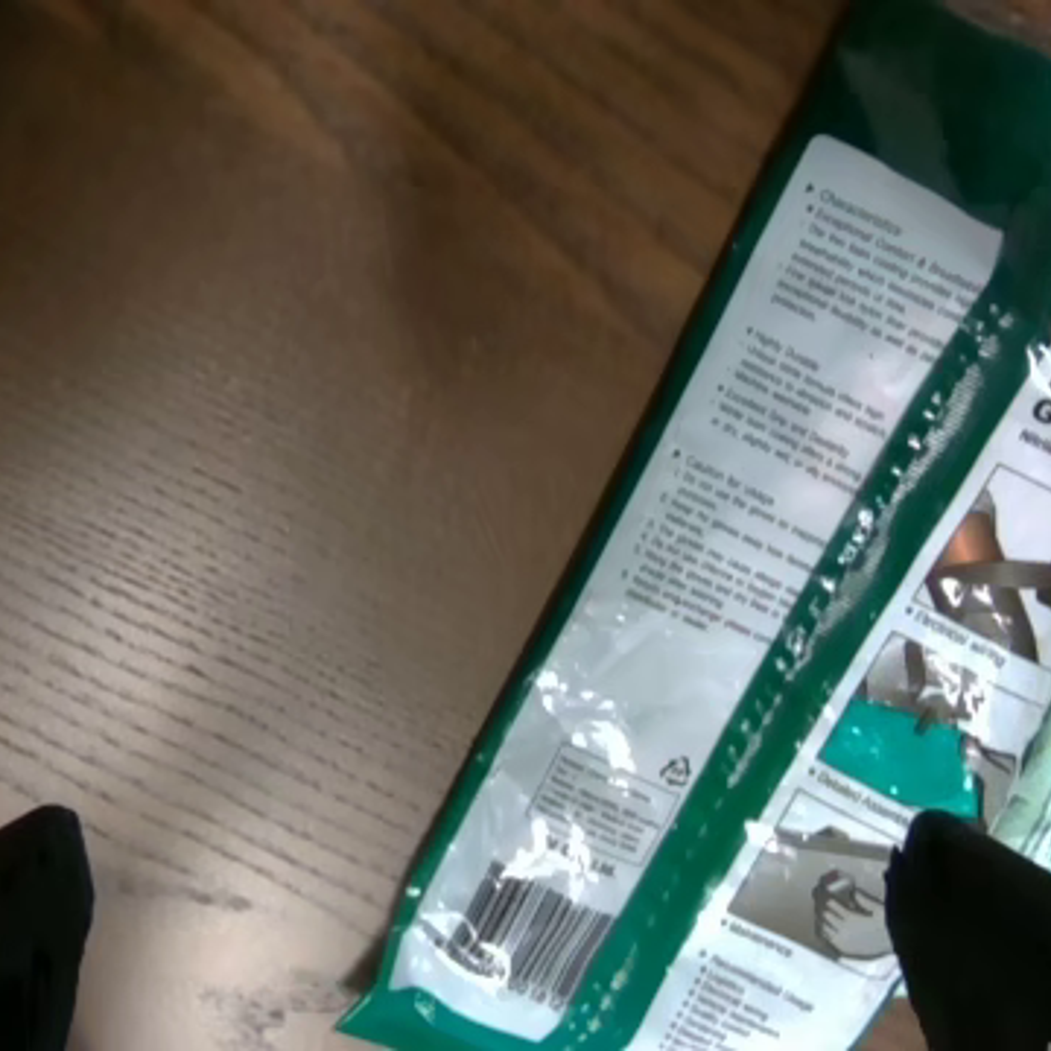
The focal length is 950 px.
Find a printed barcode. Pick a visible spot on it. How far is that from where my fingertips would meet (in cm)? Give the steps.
Where the fingertips would meet: pixel (474, 862), depth ~ 9.5 cm
Printed barcode: pixel (529, 935), depth ~ 25.1 cm
Forward = object depth - fingertip depth = 25.1 - 9.5 = 15.6 cm
Right of the fingertips ~ 1.3 cm
Down from the fingertips ~ 7.5 cm
Straight-line distance = sqrt(forward**2 + right**2 + down**2) = sqrt(15.6**2 + 1.3**2 + 7.5**2) = 17.4 cm
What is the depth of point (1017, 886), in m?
0.075
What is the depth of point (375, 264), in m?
0.222
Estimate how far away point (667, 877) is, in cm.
24.8
